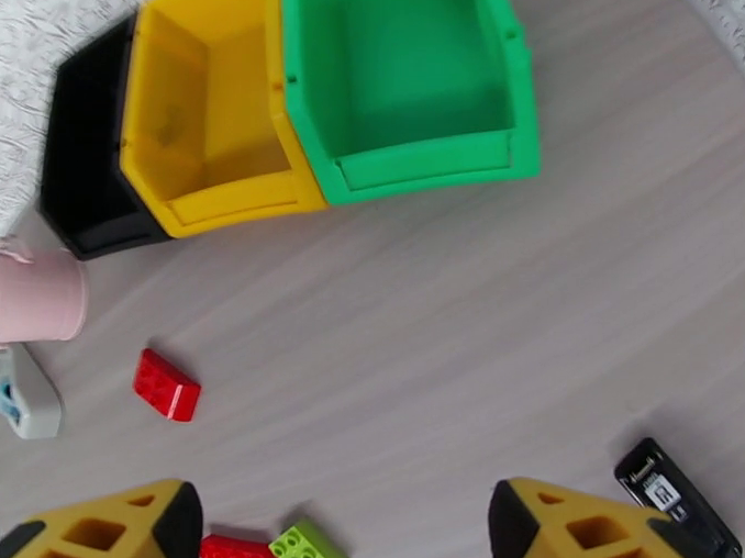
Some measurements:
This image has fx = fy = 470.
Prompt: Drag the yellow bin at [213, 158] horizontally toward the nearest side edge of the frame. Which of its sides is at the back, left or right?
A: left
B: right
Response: B

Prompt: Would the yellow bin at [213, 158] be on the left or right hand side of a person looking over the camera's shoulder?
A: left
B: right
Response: A

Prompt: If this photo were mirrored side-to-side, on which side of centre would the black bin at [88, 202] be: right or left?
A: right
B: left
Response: A

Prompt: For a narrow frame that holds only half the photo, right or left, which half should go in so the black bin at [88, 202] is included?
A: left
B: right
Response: A

